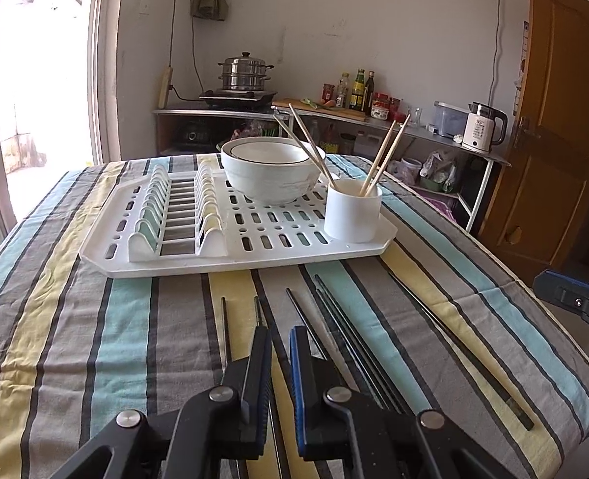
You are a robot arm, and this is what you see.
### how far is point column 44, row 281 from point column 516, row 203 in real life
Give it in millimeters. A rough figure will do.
around 1887 mm

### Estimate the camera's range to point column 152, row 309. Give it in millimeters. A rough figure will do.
around 246 mm

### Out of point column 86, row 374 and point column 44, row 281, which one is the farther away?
point column 44, row 281

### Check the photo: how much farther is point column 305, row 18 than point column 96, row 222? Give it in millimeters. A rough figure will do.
around 1113 mm

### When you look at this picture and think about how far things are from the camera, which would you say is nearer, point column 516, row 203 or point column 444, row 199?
point column 516, row 203

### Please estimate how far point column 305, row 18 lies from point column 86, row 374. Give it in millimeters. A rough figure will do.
around 1921 mm

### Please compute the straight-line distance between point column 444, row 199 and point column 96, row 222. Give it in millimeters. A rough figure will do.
around 1746 mm

